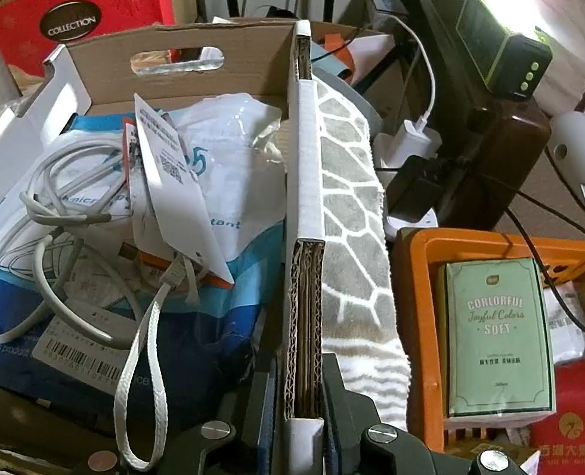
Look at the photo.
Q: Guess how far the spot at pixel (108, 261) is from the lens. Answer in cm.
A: That's 13.6 centimeters.
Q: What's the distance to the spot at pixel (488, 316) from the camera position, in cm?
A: About 23.9 centimeters from the camera.
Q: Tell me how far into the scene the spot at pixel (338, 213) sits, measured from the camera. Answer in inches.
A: Roughly 8.2 inches.
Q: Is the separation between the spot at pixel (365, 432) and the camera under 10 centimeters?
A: yes
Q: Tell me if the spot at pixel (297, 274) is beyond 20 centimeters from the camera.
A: no
